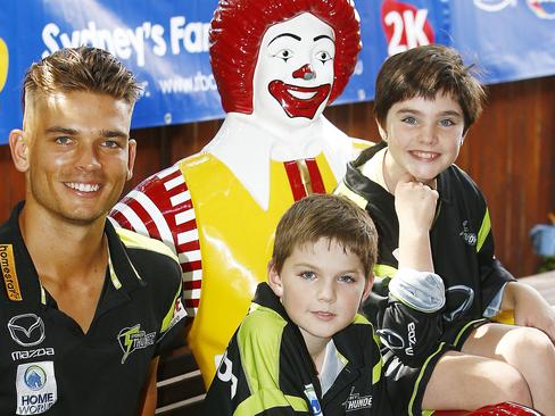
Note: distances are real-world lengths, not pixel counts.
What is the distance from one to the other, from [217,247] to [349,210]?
394mm

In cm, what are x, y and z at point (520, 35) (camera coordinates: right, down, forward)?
(116, -82, 589)

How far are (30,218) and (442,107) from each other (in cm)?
97

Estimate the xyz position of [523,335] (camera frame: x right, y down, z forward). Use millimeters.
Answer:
(551, 286, 2764)

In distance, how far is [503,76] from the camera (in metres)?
5.82

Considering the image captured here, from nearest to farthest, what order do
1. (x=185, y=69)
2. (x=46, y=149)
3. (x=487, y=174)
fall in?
(x=46, y=149) → (x=185, y=69) → (x=487, y=174)

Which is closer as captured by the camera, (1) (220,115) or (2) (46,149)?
(2) (46,149)

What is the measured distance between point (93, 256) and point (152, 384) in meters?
0.38

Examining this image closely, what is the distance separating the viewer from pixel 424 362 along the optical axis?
2.70 m

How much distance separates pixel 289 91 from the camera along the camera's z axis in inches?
111

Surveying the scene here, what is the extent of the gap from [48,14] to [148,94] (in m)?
0.50

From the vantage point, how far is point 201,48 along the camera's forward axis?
4.46m

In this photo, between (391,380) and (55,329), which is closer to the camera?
(55,329)

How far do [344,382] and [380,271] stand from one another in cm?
32

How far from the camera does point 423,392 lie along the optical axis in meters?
2.68

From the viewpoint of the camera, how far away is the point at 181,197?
2769mm

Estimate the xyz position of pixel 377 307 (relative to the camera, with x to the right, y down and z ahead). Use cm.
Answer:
(22, 22, 272)

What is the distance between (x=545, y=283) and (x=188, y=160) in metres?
2.08

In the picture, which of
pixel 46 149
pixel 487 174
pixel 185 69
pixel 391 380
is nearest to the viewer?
pixel 46 149

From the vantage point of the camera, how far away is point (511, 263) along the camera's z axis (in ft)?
21.8

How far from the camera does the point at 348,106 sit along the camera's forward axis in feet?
18.1

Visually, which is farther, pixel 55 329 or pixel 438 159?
pixel 438 159

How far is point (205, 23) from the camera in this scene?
4.45 m
